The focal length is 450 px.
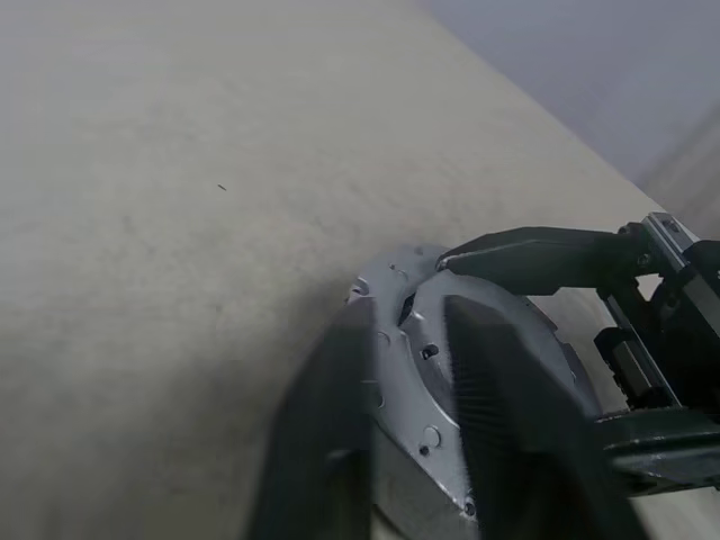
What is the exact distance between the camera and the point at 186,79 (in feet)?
0.72

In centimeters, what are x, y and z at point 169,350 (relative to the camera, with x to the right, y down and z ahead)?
(-5.5, 2.3, 12.7)

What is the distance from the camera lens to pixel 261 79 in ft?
0.83

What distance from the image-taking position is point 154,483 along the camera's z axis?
0.10 m

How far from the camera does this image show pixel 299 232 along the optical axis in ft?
0.61

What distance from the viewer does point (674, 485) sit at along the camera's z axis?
114 millimetres

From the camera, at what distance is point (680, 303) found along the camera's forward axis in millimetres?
139

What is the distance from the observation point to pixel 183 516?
103mm

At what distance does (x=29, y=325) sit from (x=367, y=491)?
0.10 m

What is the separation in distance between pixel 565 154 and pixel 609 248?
0.31 metres

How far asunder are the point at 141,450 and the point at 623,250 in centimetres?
16.5

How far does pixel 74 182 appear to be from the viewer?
15.1 centimetres

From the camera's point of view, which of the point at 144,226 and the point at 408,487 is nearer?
the point at 408,487

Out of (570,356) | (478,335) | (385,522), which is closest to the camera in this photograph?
(478,335)

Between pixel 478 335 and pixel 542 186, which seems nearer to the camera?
pixel 478 335

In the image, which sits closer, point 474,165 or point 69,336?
point 69,336

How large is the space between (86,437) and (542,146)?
0.42 m

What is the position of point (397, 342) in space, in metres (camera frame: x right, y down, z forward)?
(0.010, 0.019, 0.123)

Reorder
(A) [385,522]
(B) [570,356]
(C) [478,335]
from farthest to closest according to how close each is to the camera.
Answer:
(B) [570,356] → (A) [385,522] → (C) [478,335]

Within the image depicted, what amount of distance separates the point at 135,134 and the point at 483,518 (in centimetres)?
18.3

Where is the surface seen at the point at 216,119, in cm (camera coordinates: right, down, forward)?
(-6.9, -7.2, 20.8)

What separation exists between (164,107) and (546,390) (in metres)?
0.20

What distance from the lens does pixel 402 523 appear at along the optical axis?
108mm
